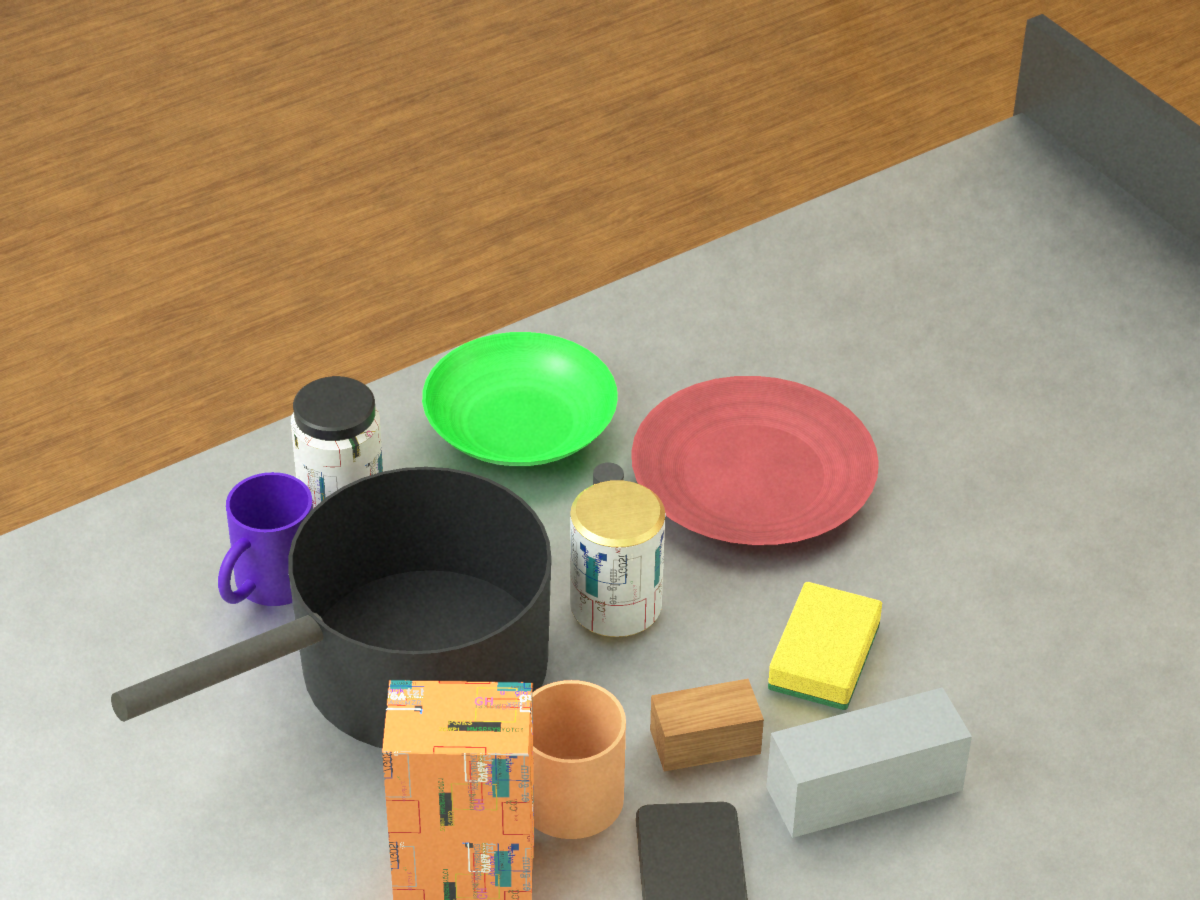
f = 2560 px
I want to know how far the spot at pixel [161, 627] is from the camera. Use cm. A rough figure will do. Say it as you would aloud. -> two hundred five centimetres
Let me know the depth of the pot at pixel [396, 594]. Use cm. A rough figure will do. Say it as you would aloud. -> two hundred seven centimetres
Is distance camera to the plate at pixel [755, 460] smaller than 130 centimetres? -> no
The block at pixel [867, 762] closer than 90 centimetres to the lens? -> no
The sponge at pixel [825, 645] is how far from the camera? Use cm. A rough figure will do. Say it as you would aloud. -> two hundred centimetres
